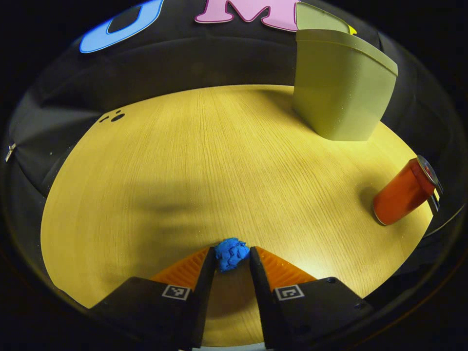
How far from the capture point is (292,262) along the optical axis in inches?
5.13

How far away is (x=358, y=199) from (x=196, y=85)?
1.899 feet

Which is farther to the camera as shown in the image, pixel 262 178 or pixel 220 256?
pixel 262 178

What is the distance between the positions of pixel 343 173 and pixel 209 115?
0.301 meters

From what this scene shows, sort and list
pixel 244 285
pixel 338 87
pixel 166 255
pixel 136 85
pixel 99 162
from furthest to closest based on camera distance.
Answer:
pixel 136 85 > pixel 99 162 > pixel 338 87 > pixel 166 255 > pixel 244 285

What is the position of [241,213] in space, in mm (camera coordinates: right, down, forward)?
(9, 49, 172)

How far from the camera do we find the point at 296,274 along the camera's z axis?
83 millimetres

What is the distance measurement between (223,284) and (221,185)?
0.437 feet

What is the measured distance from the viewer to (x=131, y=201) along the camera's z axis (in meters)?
0.178

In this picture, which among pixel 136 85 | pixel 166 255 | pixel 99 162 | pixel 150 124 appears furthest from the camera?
pixel 136 85

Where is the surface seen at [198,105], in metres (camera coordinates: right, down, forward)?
(-0.094, -0.213, 0.368)

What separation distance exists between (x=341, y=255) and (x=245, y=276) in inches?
4.61

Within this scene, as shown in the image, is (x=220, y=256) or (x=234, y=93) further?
(x=234, y=93)

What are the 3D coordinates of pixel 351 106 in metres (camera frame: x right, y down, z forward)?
(0.209, -0.140, 0.191)

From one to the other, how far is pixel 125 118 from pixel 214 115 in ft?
0.926

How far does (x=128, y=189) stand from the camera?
0.191 metres

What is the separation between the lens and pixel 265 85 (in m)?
0.503

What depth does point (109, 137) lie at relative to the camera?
11.44 inches

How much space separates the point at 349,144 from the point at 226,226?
0.311 m

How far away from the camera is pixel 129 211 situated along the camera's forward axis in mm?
167

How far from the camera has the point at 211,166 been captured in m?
0.220

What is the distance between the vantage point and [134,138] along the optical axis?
0.276m

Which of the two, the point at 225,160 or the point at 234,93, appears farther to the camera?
the point at 234,93
